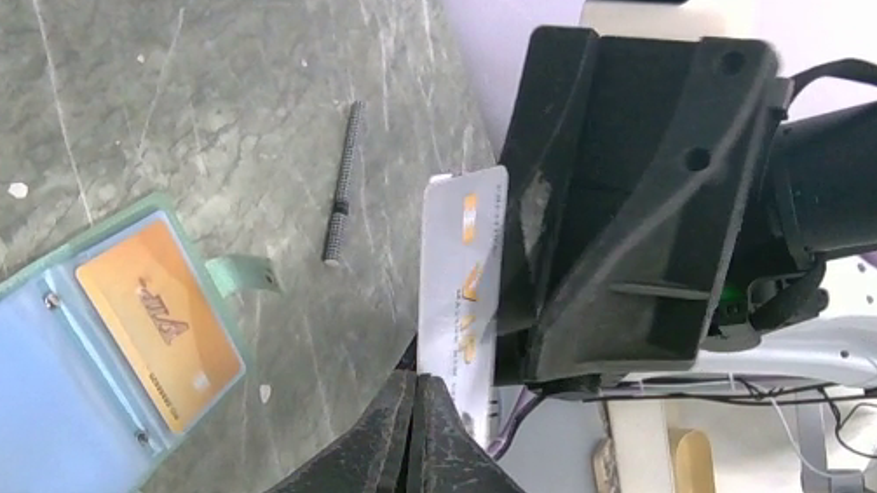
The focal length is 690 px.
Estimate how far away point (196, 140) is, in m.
0.354
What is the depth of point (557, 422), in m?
0.799
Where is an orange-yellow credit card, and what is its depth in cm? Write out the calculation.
Location: (140, 283)
Endpoints: (116, 242), (214, 399)
Size in pixels = √((214 − 116)² + (399 − 242)²) = 185 px
True size ≈ 8.7 cm
Distance = focal length × true size ÷ size in pixels = 690 × 8.7 ÷ 185 = 32.4 cm
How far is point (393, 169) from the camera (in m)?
0.530
